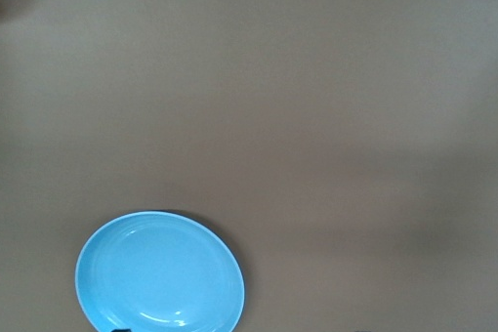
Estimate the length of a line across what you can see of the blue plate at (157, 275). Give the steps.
Actual span ≈ 19.9 cm
Opposite edges: (87, 242), (234, 327)
Apparent span = √((234 - 87)² + (327 - 242)²) = 170 px
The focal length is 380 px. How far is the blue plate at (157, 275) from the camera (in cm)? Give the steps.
Depth = focal length · actual span / apparent span = 380 · 19.9 / 170 = 44.5 cm
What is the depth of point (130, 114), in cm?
40.3
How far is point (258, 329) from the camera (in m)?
0.486
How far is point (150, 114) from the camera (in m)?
0.403
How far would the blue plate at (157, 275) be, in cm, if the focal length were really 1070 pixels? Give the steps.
Depth = focal length · actual span / apparent span = 1070 · 19.9 / 170 = 125.3 cm
